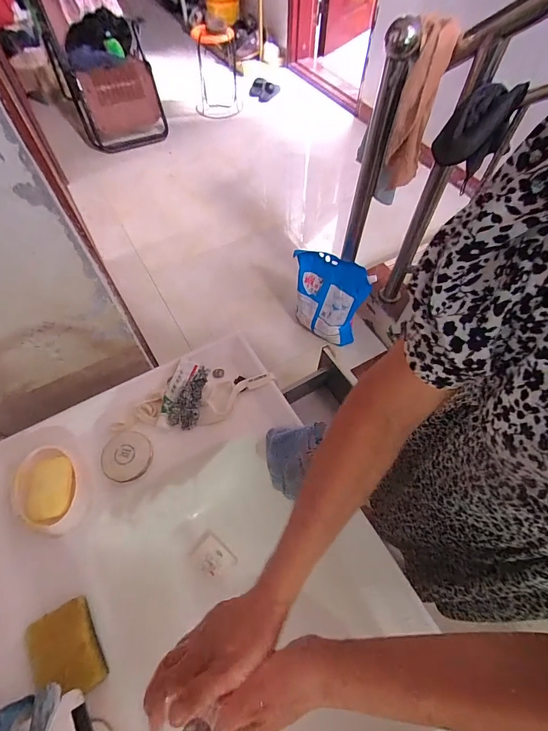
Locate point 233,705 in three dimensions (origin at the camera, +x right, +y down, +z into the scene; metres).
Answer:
(-0.034, 0.281, 0.293)

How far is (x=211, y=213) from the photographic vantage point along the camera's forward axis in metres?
2.009

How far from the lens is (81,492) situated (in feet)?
1.601

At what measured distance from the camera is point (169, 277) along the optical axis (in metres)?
1.586

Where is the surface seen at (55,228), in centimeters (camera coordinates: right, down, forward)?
(-26.3, -16.6, 42.8)

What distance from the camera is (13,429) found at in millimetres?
638

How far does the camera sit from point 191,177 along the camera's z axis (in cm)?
207.9

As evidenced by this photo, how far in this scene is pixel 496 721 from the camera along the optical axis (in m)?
0.260

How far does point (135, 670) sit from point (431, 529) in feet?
1.648

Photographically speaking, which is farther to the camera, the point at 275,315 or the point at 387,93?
the point at 275,315

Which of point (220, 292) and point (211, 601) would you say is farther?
point (220, 292)

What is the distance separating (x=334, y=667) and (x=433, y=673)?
0.080 meters

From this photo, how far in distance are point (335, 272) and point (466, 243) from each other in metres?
1.123

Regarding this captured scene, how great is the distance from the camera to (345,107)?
7.088 feet

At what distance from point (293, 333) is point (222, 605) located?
127.1 cm

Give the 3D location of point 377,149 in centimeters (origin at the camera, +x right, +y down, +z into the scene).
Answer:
(30.9, -64.3, 105.6)

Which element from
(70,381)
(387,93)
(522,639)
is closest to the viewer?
(522,639)

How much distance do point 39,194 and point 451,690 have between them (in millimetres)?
604

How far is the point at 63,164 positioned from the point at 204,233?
39.09 inches

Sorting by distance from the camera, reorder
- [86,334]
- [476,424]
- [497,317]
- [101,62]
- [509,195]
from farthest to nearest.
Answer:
[101,62] > [86,334] > [476,424] > [497,317] > [509,195]

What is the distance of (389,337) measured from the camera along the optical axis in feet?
4.655

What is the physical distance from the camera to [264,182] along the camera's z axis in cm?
225.1

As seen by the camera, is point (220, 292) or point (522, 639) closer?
point (522, 639)
